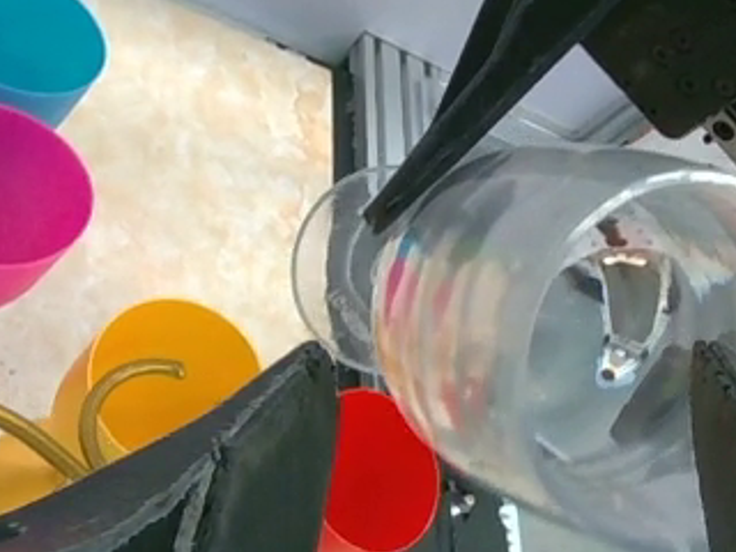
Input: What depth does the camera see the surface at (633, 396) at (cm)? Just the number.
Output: 15.0
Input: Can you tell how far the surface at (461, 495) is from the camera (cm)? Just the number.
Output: 68.5
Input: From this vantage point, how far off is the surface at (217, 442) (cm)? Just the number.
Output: 10.5
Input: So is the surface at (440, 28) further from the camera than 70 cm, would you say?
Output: yes
